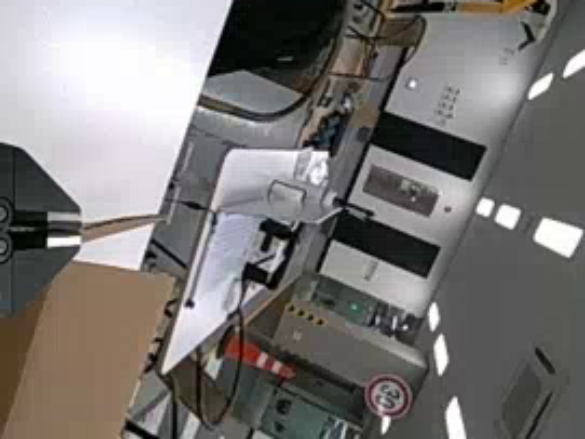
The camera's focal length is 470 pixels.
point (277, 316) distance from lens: 8.30 metres
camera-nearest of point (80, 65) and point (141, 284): point (141, 284)
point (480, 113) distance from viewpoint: 9.36 metres
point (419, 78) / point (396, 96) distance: 0.56 metres
